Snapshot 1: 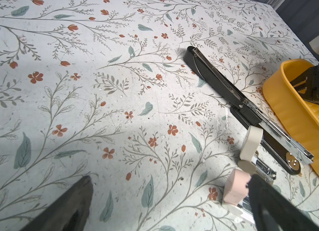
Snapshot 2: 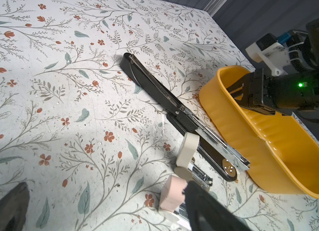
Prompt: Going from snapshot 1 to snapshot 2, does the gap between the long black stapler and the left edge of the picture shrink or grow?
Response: shrink

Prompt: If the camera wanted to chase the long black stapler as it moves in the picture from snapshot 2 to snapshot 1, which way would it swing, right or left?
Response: right

